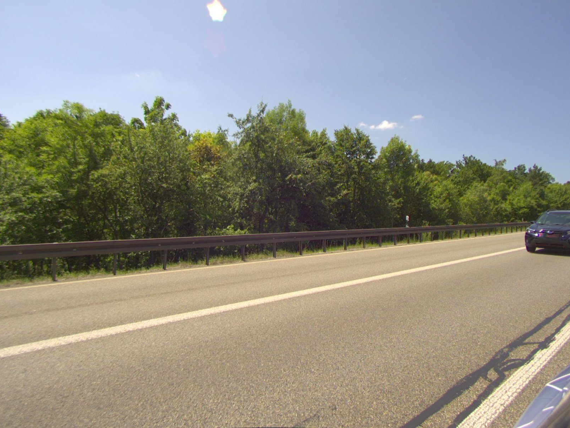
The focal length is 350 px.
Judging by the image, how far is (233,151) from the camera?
852 inches

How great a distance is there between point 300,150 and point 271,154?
14.0 feet

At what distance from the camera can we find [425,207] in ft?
106

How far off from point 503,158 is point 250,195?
61.8 metres

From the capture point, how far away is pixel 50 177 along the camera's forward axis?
14.7 metres

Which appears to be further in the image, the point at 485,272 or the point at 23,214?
the point at 23,214

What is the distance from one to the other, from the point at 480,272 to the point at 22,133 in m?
24.1

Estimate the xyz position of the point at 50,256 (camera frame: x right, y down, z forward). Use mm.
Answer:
(-5100, 886, 7534)

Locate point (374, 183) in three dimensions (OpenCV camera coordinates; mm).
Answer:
(6789, -2229, 26968)

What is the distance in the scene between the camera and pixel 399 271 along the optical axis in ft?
29.7

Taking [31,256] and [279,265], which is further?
[279,265]

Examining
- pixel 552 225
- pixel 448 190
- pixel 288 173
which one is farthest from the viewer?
pixel 448 190

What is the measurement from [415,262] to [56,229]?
15.4m

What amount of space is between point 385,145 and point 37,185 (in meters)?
25.2

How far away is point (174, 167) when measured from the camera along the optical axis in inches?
687

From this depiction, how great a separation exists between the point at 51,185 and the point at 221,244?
1036cm

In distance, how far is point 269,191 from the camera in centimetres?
2115

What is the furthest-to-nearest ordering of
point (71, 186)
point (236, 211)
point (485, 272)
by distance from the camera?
point (236, 211) → point (71, 186) → point (485, 272)

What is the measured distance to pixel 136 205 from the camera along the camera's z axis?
16406 millimetres

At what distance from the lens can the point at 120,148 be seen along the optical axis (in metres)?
17.5

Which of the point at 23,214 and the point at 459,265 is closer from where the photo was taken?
the point at 459,265

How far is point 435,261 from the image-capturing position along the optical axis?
10994 mm

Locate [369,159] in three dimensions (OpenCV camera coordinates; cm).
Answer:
(676, -416, 2836)
